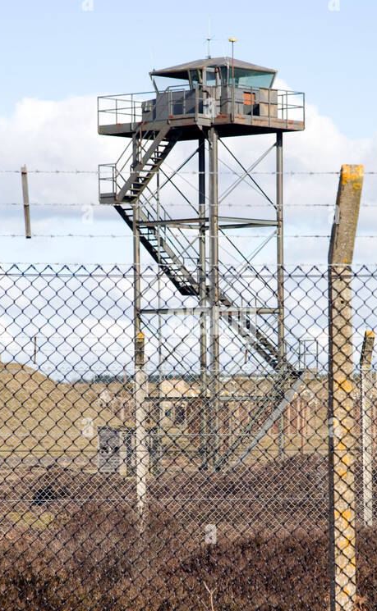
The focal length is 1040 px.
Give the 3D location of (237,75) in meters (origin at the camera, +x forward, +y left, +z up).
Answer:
(29.35, -1.38, 6.39)

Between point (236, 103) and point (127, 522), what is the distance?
19764 millimetres

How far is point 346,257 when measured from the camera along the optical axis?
5.41 meters

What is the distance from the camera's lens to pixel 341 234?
17.6 ft

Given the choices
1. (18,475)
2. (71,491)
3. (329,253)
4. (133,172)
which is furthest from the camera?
(133,172)

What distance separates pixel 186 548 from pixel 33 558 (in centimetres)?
173

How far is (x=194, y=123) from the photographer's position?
89.0 feet

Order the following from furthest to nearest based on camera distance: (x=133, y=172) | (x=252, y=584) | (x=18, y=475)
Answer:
1. (x=133, y=172)
2. (x=18, y=475)
3. (x=252, y=584)

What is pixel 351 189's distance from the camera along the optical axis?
5.29 meters

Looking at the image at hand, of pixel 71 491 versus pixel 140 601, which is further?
pixel 71 491

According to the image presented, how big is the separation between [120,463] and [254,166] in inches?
699

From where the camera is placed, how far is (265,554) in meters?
7.89

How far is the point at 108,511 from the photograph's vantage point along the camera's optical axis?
10.5 metres

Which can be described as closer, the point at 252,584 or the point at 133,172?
the point at 252,584

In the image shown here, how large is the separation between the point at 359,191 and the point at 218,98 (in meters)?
23.0

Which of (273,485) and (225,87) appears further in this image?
(225,87)

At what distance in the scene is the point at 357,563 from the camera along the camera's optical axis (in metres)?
7.23

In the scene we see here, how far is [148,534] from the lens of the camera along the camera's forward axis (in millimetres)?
8702

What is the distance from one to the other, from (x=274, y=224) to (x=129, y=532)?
18448mm

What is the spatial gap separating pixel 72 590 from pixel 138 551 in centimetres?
173

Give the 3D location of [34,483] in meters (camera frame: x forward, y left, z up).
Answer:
(13.91, 2.06, -2.39)

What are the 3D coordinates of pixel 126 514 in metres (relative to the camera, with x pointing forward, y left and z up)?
(10.03, 0.61, -2.03)

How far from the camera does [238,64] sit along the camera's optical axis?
2934 cm
